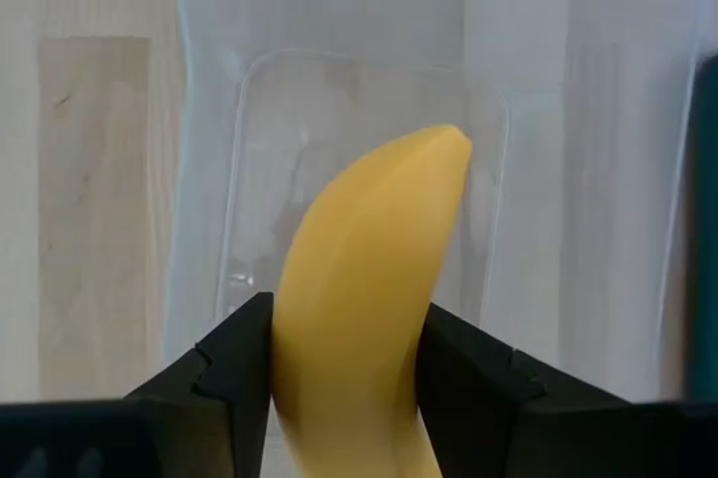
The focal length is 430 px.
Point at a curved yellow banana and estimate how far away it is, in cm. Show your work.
Pixel: (363, 260)
Endpoints: (278, 292), (428, 306)
Size in pixels = √((428 − 278)² + (306 − 292)²) = 151 px
Physical size ≈ 2.6 cm
Distance = focal length × physical size / size in pixels = 430 × 2.6 / 151 = 7.4 cm
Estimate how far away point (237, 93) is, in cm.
18.0
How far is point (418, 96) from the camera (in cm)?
18.1
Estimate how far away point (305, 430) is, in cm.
7.5
